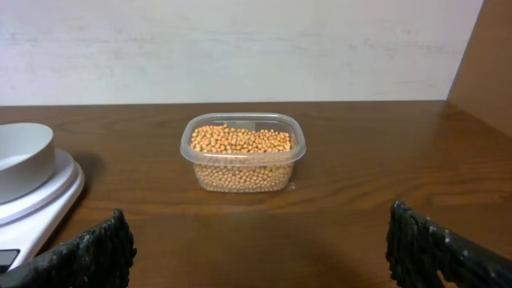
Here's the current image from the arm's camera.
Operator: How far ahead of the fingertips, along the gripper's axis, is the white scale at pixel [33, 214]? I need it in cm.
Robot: 15.3 cm
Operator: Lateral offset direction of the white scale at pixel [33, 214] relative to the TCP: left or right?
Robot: left
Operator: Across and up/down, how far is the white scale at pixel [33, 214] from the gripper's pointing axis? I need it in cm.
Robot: left by 24.5 cm and down by 12.0 cm
